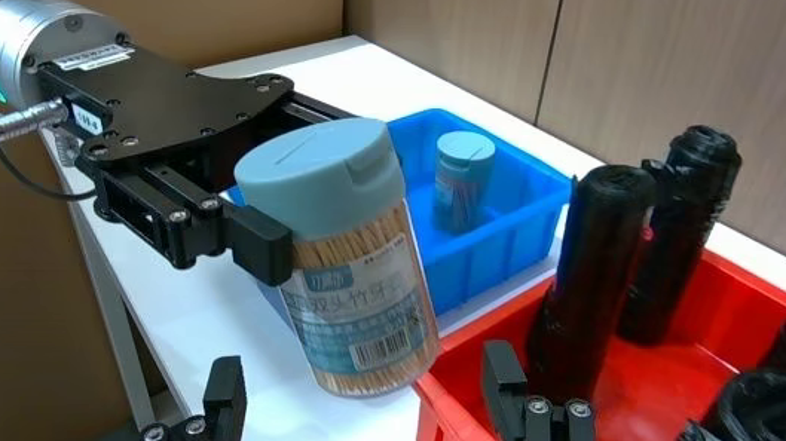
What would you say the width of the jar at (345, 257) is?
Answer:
4.2 cm
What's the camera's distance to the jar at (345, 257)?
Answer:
16.6 cm
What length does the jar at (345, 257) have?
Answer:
8.7 cm
